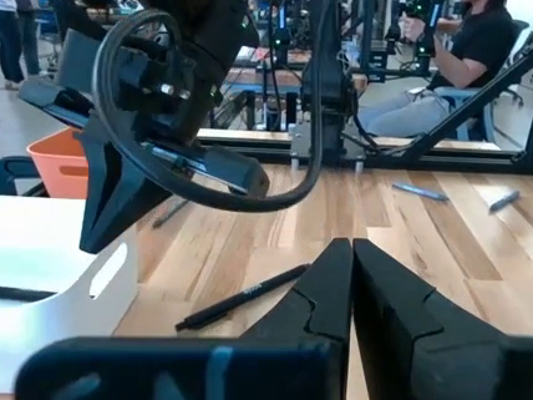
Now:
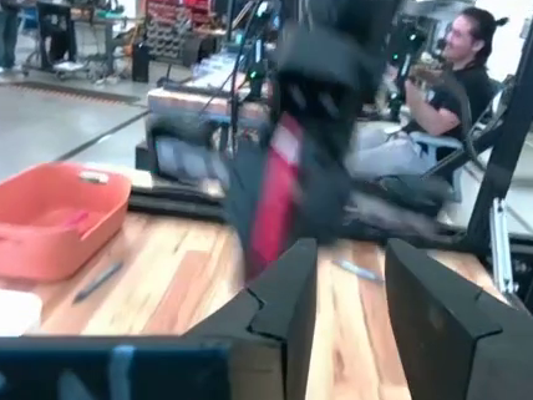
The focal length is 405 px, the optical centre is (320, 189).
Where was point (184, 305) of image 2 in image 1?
[258, 226]
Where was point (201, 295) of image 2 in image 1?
[271, 219]
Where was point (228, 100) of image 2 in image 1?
[256, 69]
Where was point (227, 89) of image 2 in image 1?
[252, 61]
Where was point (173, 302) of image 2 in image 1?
[247, 223]
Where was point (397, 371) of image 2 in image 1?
[481, 268]
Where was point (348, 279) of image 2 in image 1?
[411, 199]
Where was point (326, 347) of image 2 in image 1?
[406, 251]
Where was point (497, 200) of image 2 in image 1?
out of view
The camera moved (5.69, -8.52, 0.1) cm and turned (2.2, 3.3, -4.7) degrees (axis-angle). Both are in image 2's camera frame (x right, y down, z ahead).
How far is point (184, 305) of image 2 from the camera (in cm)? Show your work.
In image 1: (258, 226)
Lens distortion: small
With the camera's turn undone = (258, 226) rotated by (-2.2, -3.3, 4.7) degrees = (230, 236)
Parallax in y = 236 − 305 = -69 px
Pixels from centre = 236 − 189 = 47 px
Depth = (focal length × move down − pixels from centre × move ahead) ÷ parallax = (405 × (-8.52) − 47 × 0.1) ÷ (-69) = (-3450.6 − 4.7) ÷ (-69) = -3455.3 ÷ (-69) = 50.1 cm
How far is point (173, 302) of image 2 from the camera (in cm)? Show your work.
In image 1: (247, 223)
Lens distortion: small
With the camera's turn undone = (247, 223) rotated by (-2.2, -3.3, 4.7) degrees = (219, 232)
Parallax in y = 232 − 302 = -70 px
Pixels from centre = 232 − 189 = 43 px
Depth = (focal length × move down − pixels from centre × move ahead) ÷ parallax = (405 × (-8.52) − 43 × 0.1) ÷ (-70) = (-3450.6 − 4.3) ÷ (-70) = -3454.9 ÷ (-70) = 49.4 cm
